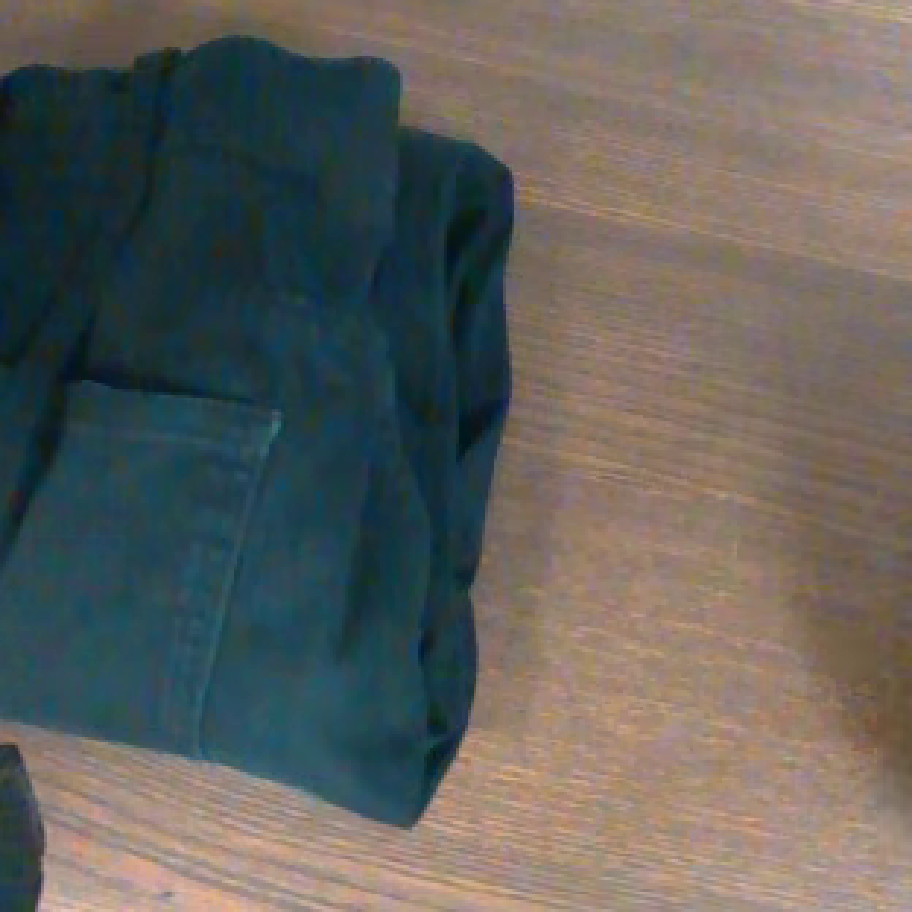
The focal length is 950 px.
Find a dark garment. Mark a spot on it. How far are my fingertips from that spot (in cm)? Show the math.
Where the fingertips would meet: at (496, 794), depth ≈ 9.5 cm
Dark garment: at (65, 425), depth ≈ 25.4 cm
Ahead = object depth − fingertip depth = 25.4 − 9.5 = 15.9 cm
Right of the fingertips ≈ -11.7 cm
Down from the fingertips ≈ -4.3 cm
Straight-line distance = √(ahead² + right² + down²) = √(15.9² + (-11.7)² + (-4.3)²) = 20.2 cm
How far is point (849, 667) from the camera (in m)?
0.33
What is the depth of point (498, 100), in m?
0.39
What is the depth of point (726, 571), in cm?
33.5
